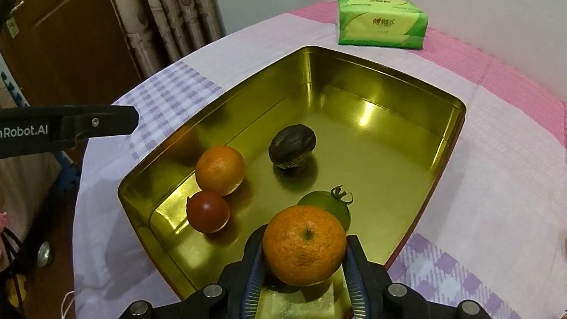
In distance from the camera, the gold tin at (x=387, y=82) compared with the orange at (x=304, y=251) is farther.
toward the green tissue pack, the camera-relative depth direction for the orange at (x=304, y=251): farther
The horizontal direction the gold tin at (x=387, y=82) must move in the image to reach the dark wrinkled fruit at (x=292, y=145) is left.
